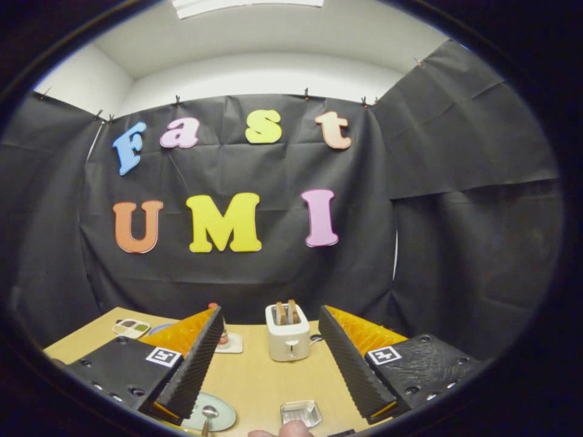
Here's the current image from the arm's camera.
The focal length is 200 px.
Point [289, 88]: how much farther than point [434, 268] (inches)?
17.4 in
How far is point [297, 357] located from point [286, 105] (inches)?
54.4 in
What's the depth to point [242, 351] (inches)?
19.8 in
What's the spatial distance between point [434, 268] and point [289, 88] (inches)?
55.8 in
